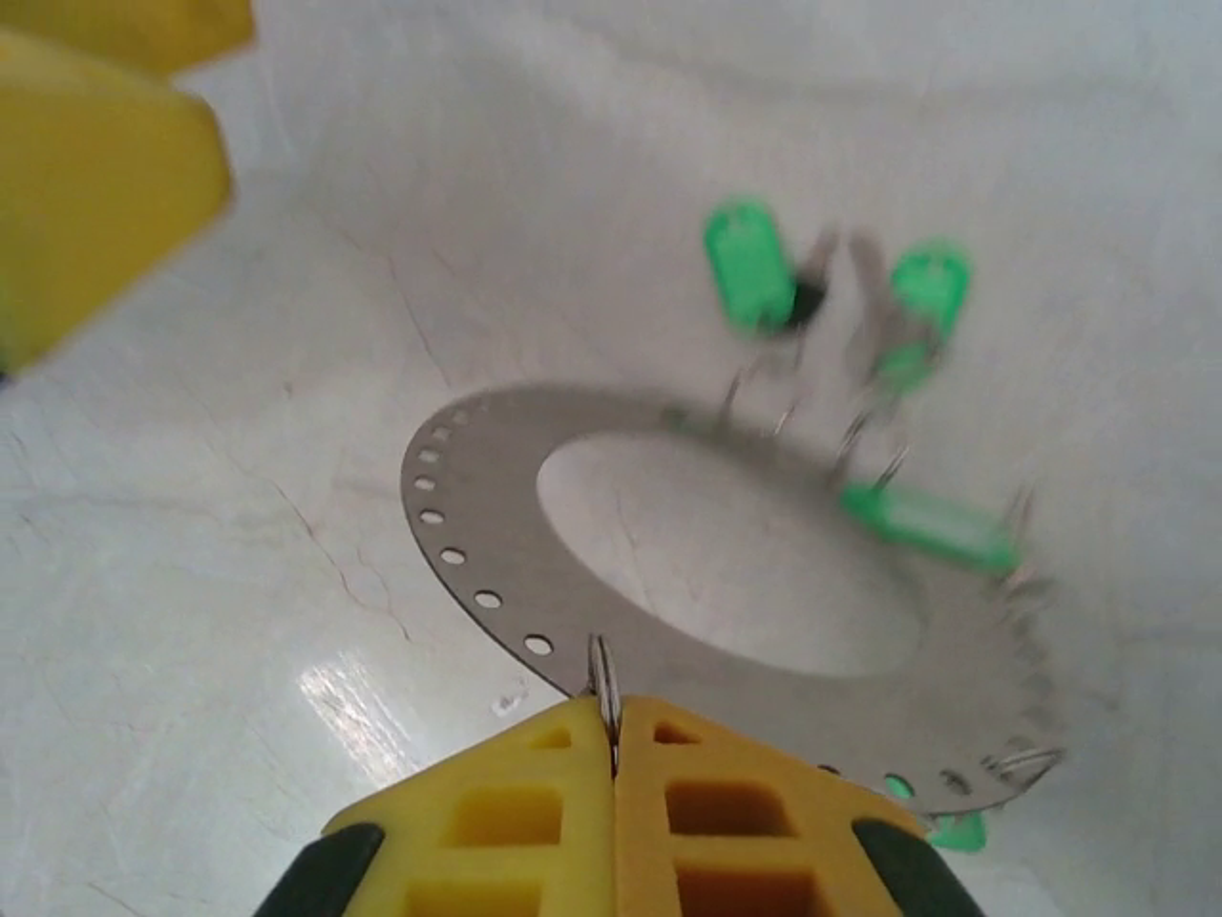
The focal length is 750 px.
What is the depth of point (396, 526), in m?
0.243
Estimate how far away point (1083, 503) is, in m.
0.202
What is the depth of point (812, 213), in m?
0.243
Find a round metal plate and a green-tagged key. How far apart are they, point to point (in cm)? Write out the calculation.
Round metal plate: pixel (936, 725), depth: about 19.1 cm
Green-tagged key: pixel (948, 530), depth: about 20.8 cm
Difference across the image: about 4.9 cm
Depth difference = 20.8 - 19.1 = 1.7 cm
Distance = sqrt(difference across the image^2 + depth difference^2) = sqrt(4.9^2 + 1.7^2) = 5.2 cm
